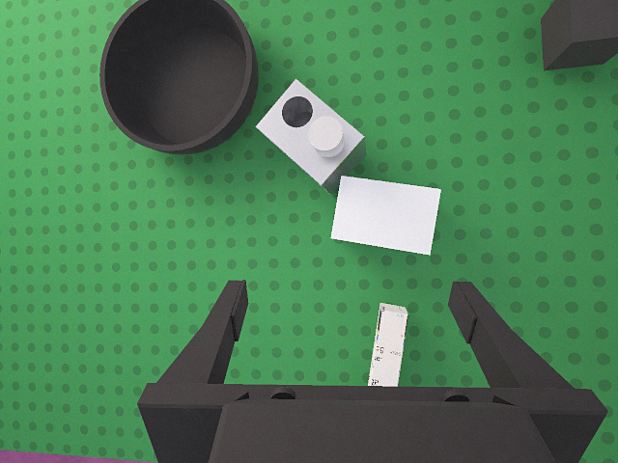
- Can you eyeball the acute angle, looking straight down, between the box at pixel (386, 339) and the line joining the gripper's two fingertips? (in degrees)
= 82
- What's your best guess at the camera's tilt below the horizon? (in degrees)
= 80
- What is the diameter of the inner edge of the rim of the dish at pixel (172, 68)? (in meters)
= 0.121
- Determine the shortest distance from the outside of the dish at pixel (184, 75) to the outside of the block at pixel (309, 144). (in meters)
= 0.027
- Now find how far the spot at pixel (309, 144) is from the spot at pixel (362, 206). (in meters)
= 0.056
